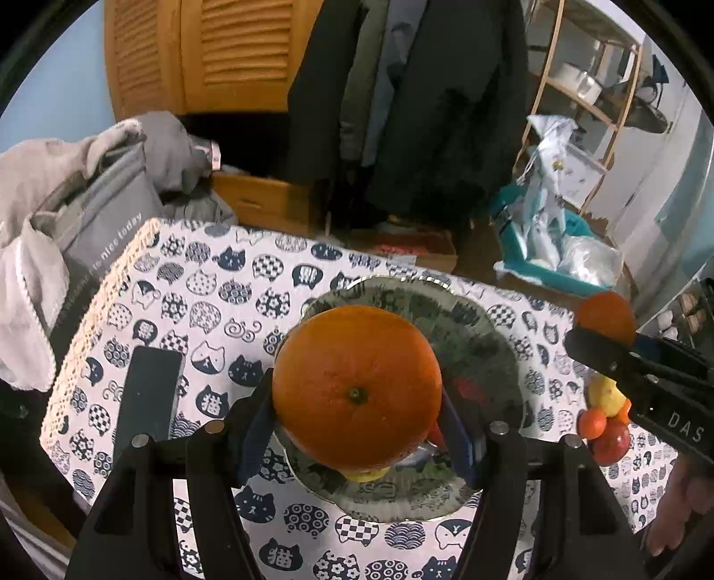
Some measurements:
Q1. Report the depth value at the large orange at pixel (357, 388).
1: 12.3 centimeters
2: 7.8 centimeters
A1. 2

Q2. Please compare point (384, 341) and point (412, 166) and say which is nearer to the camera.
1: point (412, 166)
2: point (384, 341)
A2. 2

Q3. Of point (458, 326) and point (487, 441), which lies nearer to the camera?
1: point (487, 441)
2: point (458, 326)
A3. 1

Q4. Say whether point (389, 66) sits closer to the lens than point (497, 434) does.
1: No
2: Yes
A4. 1

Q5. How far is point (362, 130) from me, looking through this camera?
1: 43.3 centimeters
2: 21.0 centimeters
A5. 1

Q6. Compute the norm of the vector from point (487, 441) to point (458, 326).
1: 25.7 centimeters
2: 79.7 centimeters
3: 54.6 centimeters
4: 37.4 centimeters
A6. 1

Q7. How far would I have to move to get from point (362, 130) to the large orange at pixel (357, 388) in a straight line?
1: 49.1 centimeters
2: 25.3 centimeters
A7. 1

